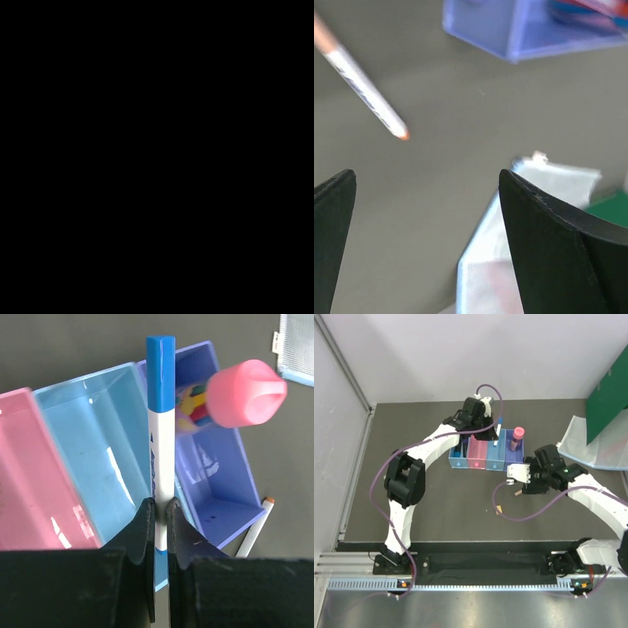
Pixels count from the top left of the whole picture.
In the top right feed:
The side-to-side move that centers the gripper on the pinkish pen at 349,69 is 0.054 m left.
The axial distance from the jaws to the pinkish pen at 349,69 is 0.082 m.
